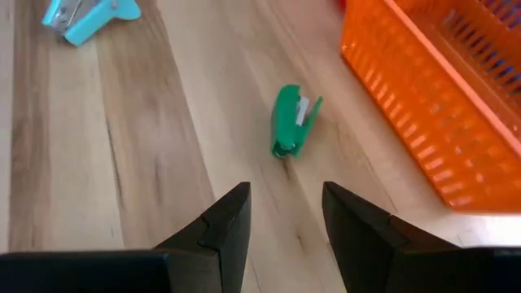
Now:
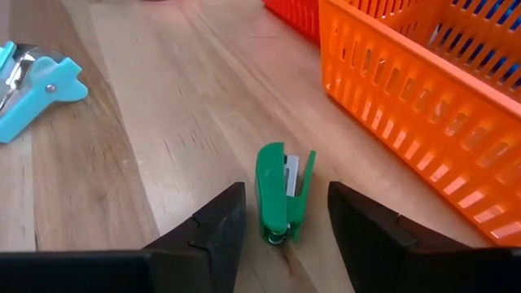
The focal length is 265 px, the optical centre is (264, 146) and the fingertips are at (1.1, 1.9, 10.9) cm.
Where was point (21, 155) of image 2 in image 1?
[89, 58]
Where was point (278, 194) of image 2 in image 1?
[290, 122]
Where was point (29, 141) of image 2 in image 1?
[95, 48]
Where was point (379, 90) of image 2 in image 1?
[383, 58]
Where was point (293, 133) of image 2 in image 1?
[308, 80]
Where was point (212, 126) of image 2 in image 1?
[243, 62]
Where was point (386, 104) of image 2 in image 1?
[385, 71]
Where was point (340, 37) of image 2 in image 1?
[362, 7]
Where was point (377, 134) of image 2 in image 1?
[373, 94]
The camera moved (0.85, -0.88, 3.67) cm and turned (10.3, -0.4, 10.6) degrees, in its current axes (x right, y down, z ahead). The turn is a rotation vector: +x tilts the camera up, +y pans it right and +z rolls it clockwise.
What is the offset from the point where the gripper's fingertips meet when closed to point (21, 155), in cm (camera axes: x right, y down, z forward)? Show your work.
Same point in image 1: (89, 58)
Lens distortion: small
Corrected for the turn = (89, 58) rotated by (-10.3, 0.4, -10.6) degrees = (89, 140)
Shift in x = 89 − 21 = 68 px
Pixels from centre = 89 − 264 = -175 px
Depth = (focal length × move right − pixels from centre × move ahead) / shift = (265 × 0.85 − (-175) × 3.67) / 68 = (225.25 − (-642.25)) / 68 = 867.5 / 68 = 12.8 cm
Right of the camera ≈ -11.9 cm
Down from the camera ≈ 0.4 cm
Offset = (right, down, depth) − fingertips = (-11.9, 0.4, 12.8) − (1.1, 1.9, 10.9) = (-13.0, -1.5, 1.9) cm
Between the fingers? no
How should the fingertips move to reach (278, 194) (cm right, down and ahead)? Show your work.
Same point in image 1: (290, 122)
Lens distortion: small
Corrected for the turn = (290, 122) rotated by (-10.3, 0.4, -10.6) degrees = (291, 165)
Shift in y = 165 − 194 = -29 px
Pixels from centre = 165 − 146 = 19 px
Depth = (focal length × move down − pixels from centre × move ahead) / shift = (265 × (-0.88) − 19 × 3.67) / (-29) = (-233.2 − 69.73) / (-29) = -302.93 / (-29) = 10.4 cm
Right of the camera = (x − centre x) × depth / focal length = (278 − 264) × 10.4 / 265 = 0.5 cm
Down from the camera = (y − centre y) × depth / focal length = (194 − 146) × 10.4 / 265 = 1.9 cm
Offset = (right, down, depth) − fingertips = (0.5, 1.9, 10.4) − (1.1, 1.9, 10.9) = (-0.6, 0.0, -0.5) cm
Between the fingers? yes
